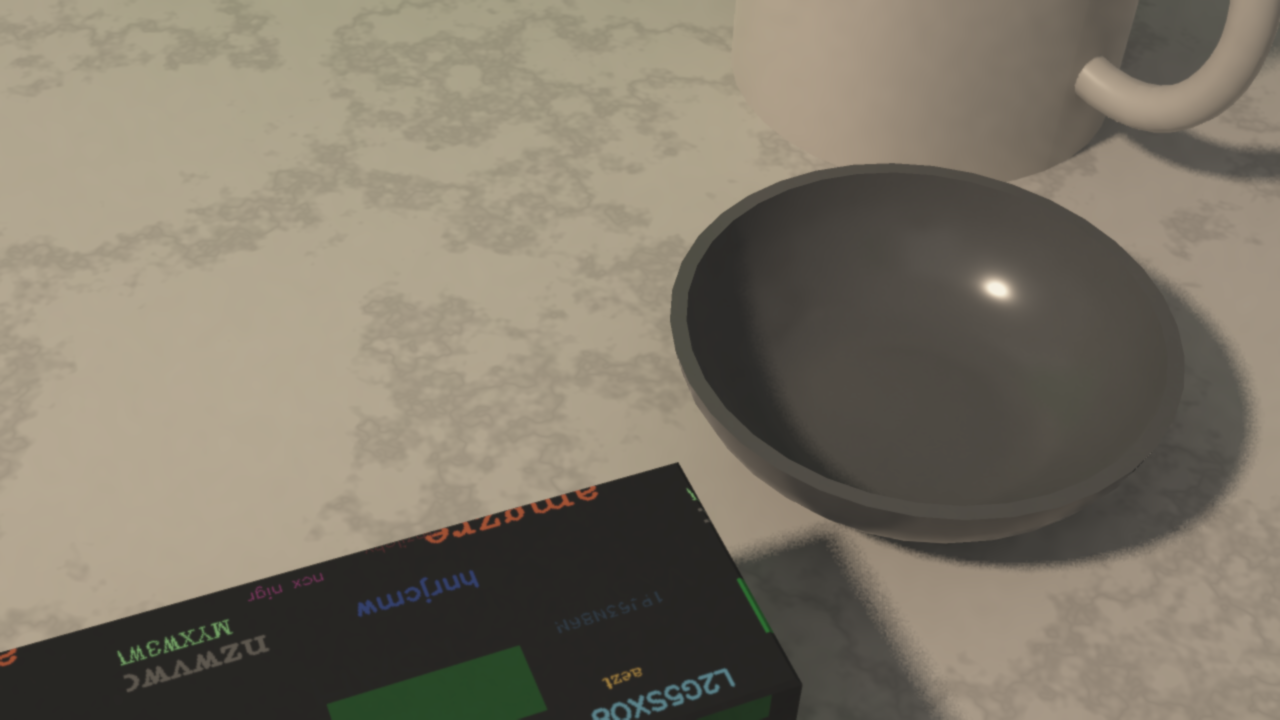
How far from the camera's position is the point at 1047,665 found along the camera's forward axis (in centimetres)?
29.6

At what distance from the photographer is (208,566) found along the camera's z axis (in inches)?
11.99

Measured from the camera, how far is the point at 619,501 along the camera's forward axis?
0.876 ft

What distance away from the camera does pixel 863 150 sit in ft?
1.264

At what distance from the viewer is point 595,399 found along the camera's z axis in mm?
337

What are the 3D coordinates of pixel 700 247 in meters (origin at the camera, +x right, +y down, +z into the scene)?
(0.011, -0.021, 0.328)

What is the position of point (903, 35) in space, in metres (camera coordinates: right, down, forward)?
(0.055, -0.068, 0.362)

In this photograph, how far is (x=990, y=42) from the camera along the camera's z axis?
0.361 m

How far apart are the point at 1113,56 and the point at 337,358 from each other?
0.600 ft

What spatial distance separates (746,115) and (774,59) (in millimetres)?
19

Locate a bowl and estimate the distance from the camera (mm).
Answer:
(925, 351), 344 mm

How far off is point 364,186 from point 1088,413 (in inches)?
6.36

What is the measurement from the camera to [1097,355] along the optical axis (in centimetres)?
33.1

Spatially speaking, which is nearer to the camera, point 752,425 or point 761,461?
point 761,461

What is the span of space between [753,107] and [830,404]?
99 mm

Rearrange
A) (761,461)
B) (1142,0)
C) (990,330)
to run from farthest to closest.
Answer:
(1142,0) > (990,330) > (761,461)

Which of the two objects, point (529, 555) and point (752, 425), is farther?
point (752, 425)

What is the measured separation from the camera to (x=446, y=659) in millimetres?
245
